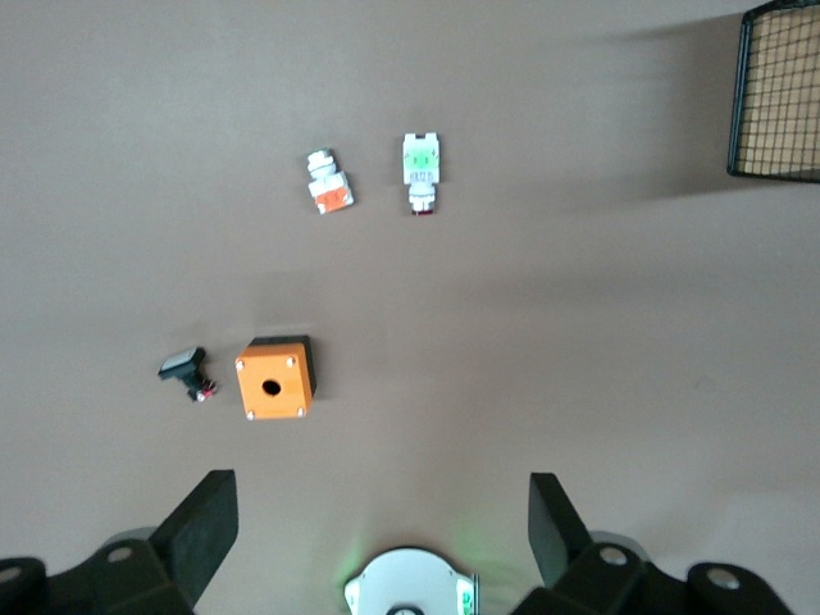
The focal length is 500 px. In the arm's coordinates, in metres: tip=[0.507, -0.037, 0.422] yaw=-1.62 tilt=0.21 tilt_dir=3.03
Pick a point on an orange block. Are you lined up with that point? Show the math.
Orange block: at (274, 368)
Spot straight below the gripper: (409, 259)
Error right in the picture: about -0.152 m
Error up in the picture: about -0.110 m
Picture right, in the arm's axes = (cos(yaw), sin(yaw)) = (cos(-1.62), sin(-1.62)) = (-0.049, -0.999)
Picture up, in the arm's axes = (-sin(yaw), cos(yaw)) = (0.999, -0.049)
Move = error right * picture right + error up * picture up = -0.152 * (-0.049, -0.999) + (-0.110) * (0.999, -0.049) = (-0.102, 0.157) m
New position = tip + move = (0.507, -0.037) + (-0.102, 0.157) = (0.405, 0.120) m
Distance to move = sqrt((-0.102)^2 + 0.157^2) = 0.187 m
Lined up (within 0.02 m)? 0.187 >= 0.02, so no
